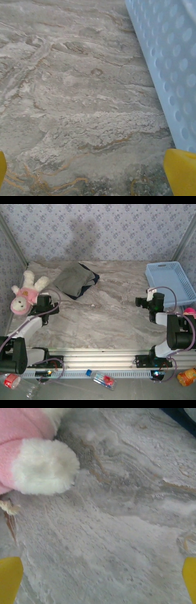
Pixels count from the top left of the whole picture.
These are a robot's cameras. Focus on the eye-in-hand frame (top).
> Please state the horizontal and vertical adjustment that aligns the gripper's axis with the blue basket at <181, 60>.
right: 7.5 cm / up: 4.5 cm
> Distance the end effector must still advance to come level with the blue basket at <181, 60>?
5.3 cm
